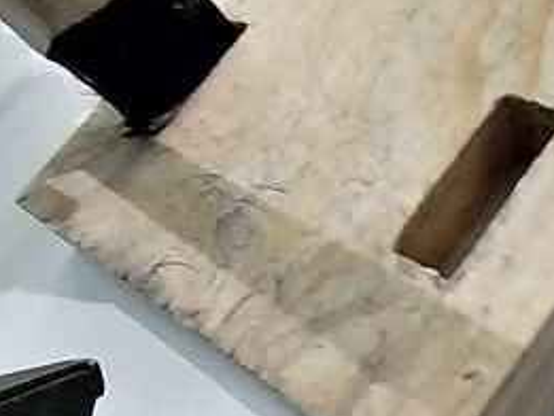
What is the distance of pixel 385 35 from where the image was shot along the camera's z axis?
0.15 meters

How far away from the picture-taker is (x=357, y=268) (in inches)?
4.60

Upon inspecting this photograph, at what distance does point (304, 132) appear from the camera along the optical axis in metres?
0.14

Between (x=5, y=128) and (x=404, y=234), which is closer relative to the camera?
(x=404, y=234)

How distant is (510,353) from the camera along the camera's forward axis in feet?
0.31

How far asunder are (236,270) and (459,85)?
2.23 inches

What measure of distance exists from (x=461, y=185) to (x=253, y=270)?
0.142 feet

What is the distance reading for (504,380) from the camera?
0.09 meters

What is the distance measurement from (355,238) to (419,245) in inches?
0.47

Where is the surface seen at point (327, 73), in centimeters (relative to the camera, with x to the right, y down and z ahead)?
(1.2, -2.9, 14.9)

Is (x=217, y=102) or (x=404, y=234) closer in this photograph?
(x=404, y=234)

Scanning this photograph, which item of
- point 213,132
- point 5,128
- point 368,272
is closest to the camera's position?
point 368,272

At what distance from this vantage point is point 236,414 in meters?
0.14

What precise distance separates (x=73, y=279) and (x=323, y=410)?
11.3 cm

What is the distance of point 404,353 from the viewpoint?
103mm

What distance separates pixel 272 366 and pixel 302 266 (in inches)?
0.80

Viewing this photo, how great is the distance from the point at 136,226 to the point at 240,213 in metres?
0.03

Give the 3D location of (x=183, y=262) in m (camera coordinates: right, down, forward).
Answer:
(-0.019, 0.012, 0.140)

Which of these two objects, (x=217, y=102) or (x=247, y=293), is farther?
(x=217, y=102)

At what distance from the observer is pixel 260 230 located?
0.13 m

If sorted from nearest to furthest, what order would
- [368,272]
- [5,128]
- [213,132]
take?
[368,272]
[213,132]
[5,128]

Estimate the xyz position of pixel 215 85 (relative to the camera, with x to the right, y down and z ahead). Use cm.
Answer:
(-1.4, -2.8, 16.7)

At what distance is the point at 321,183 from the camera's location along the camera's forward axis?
0.433ft
